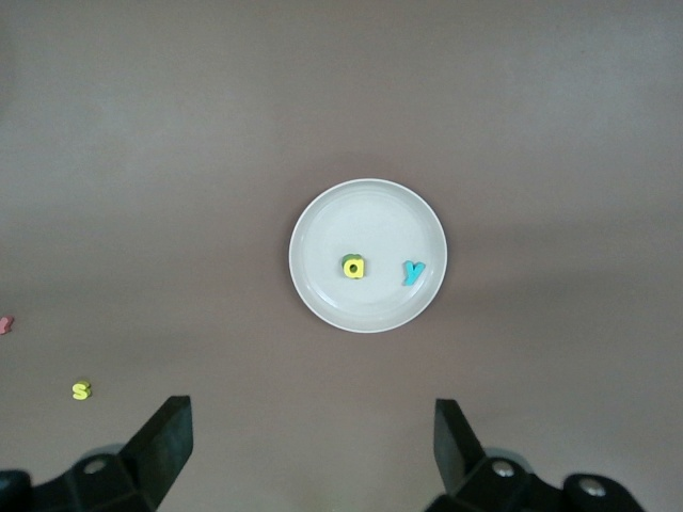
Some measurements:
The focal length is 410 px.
[request] Find which of the point at <42, 299> and the point at <207, 30> lies farther from the camera. Use a full sentence.
[reply] When the point at <42, 299> and the point at <207, 30> are compared by camera distance, the farther is the point at <42, 299>.
[request] which one closer to camera, the point at <270, 42> or the point at <33, 347>? Use a full sentence.
[reply] In the depth comparison of the point at <270, 42> and the point at <33, 347>, the closer one is the point at <270, 42>.
